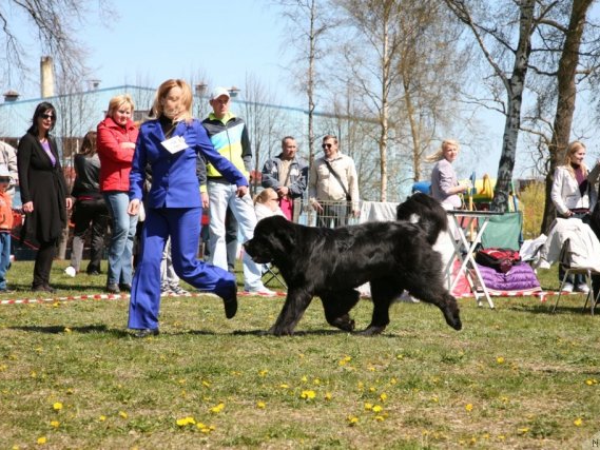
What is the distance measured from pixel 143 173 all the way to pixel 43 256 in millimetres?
5503

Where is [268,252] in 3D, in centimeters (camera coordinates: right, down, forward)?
(-25, 22, 1235)

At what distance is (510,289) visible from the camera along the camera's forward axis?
65.0 ft

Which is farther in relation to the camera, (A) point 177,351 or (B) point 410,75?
(B) point 410,75

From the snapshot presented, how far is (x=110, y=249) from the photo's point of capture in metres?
17.7

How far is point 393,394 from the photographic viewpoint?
861 cm

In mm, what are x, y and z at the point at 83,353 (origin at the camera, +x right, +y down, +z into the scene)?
(-1460, 869, 10613)

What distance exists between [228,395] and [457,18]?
78.1 feet

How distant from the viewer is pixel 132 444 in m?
6.90

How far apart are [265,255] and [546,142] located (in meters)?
21.3

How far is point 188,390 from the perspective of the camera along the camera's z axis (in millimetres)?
8704

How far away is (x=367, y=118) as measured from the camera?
58211mm

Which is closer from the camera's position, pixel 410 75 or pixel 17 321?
pixel 17 321

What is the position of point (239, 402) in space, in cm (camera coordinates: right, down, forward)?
(-32, 94, 830)

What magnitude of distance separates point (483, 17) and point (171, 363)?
21.4m

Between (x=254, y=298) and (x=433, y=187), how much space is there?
117 inches

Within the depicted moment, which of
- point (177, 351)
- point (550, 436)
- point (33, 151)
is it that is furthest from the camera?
point (33, 151)

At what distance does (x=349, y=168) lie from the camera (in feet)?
64.2

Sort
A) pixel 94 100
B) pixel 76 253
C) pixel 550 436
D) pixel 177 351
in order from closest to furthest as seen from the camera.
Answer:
pixel 550 436 → pixel 177 351 → pixel 76 253 → pixel 94 100

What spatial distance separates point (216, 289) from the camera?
12229 millimetres

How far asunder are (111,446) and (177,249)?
4928 millimetres

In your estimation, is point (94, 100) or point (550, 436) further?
point (94, 100)

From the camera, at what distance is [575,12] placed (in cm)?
3124
